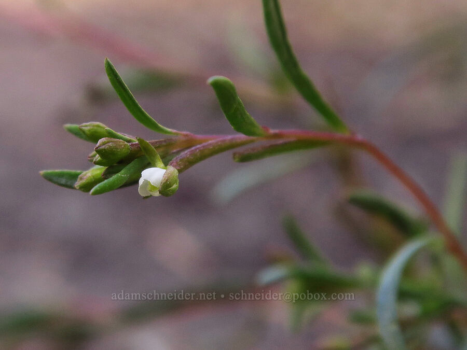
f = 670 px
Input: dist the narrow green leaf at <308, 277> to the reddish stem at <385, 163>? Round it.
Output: 2 centimeters or so.
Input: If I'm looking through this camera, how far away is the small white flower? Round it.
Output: About 4 centimeters.
